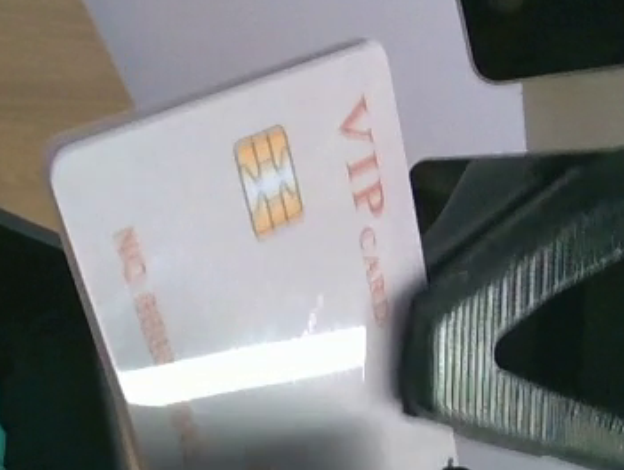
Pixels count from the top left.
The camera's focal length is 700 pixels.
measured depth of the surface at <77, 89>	565 millimetres
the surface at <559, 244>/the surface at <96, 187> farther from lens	The surface at <559, 244>
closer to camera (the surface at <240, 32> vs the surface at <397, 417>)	The surface at <397, 417>
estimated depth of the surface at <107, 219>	70 millimetres
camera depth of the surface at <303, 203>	88 millimetres
